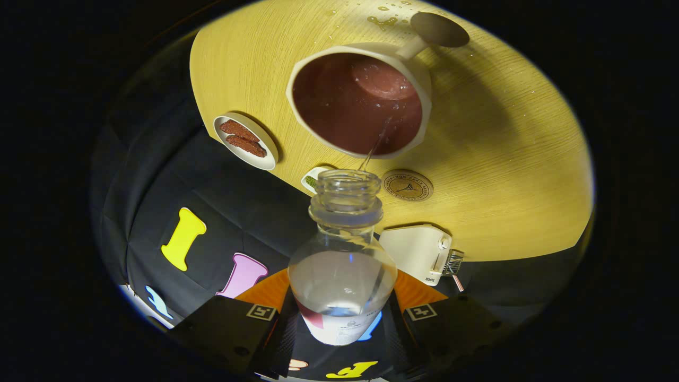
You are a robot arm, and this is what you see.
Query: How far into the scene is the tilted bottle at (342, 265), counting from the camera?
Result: About 8.5cm.
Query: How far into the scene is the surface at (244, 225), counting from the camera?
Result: About 55.9cm.
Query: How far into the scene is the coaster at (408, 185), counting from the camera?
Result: About 27.8cm.
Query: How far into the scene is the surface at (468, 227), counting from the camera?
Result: About 33.0cm.
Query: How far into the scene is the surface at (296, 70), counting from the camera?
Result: About 6.6cm.
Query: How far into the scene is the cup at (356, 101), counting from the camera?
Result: About 13.1cm.
